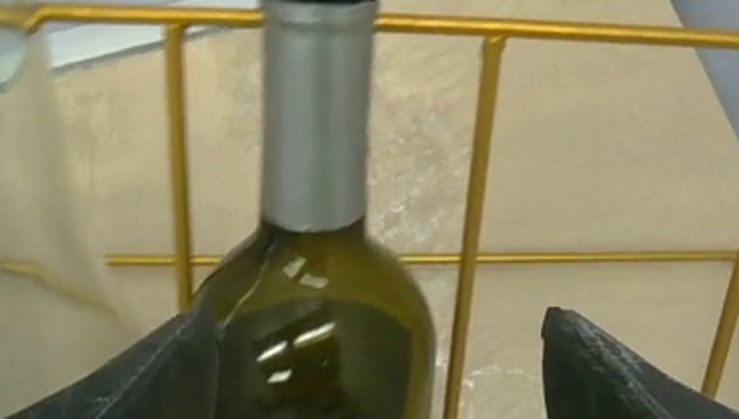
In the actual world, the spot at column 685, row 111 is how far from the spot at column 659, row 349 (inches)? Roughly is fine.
Estimated: 5 inches.

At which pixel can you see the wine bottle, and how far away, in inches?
column 321, row 391, 9 inches

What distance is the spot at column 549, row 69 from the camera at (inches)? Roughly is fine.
About 18 inches from the camera.

